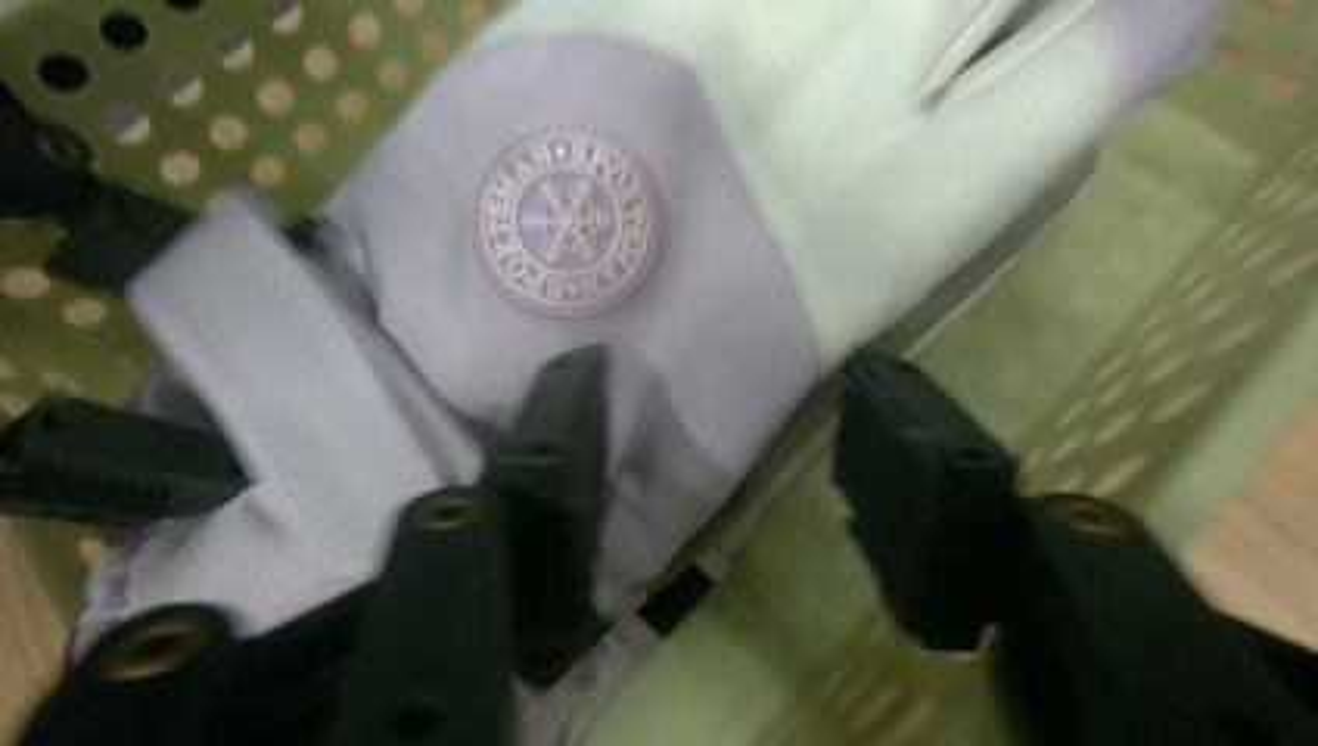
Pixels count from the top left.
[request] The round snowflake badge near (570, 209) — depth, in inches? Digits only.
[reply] 3.6
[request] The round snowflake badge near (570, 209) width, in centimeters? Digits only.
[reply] 2.4
